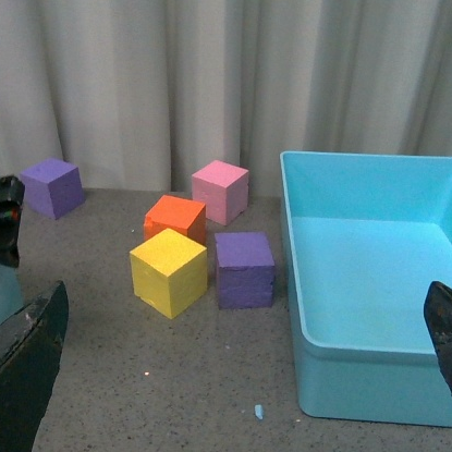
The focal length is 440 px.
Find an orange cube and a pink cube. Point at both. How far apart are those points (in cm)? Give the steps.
Orange cube: pixel (181, 215), depth ≈ 52.1 cm
Pink cube: pixel (219, 184), depth ≈ 59.5 cm
Gap in the image plane ≈ 6.2 cm
Depth gap = 59.5 − 52.1 = 7.4 cm
Distance = √(gap in the image plane² + depth gap²) = √(6.2² + 7.4²) = 9.7 cm
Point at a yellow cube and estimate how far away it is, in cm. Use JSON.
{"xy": [169, 264], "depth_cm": 44.4}
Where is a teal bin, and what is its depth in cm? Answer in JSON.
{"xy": [379, 226], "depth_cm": 61.1}
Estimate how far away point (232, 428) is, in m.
0.359
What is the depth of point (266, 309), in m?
0.474
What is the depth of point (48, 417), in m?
0.368
